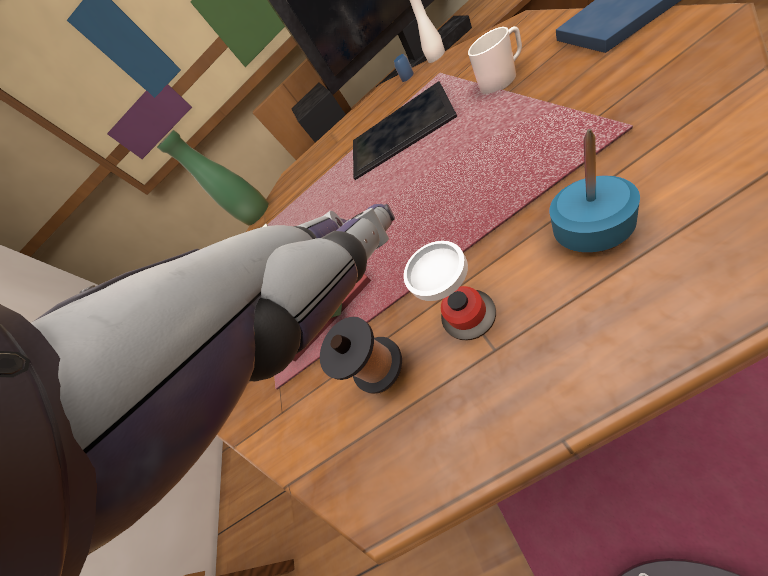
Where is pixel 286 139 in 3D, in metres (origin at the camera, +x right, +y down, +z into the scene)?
(-0.634, -0.965, 1.886)

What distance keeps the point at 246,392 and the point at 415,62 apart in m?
1.791

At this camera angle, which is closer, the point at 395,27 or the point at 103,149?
the point at 395,27

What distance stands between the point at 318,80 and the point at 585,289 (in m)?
1.938

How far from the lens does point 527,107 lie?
0.687m

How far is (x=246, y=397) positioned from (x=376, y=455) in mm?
410

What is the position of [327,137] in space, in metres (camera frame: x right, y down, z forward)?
(-0.258, -0.687, 1.325)

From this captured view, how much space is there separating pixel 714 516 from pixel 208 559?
1.988 meters

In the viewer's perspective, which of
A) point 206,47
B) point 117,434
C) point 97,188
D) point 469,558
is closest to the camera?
point 117,434

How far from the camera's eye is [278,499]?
1438 mm

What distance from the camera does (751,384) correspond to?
808 mm

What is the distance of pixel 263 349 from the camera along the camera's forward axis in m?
0.076

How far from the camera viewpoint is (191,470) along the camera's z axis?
5.284 ft

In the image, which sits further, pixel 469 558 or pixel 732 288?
pixel 469 558

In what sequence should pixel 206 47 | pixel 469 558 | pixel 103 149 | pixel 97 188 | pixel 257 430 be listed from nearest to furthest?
pixel 257 430
pixel 469 558
pixel 206 47
pixel 103 149
pixel 97 188

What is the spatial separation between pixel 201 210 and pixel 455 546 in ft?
8.854

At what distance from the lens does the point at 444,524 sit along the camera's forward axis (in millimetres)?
383

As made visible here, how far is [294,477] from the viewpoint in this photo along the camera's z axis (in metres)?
0.533

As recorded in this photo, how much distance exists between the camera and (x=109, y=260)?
2396 mm

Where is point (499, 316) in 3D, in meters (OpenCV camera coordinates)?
(0.191, 0.047, 0.479)

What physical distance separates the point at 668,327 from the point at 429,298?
294 mm

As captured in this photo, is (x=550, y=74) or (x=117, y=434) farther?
(x=550, y=74)

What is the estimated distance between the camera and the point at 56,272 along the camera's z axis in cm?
167.1
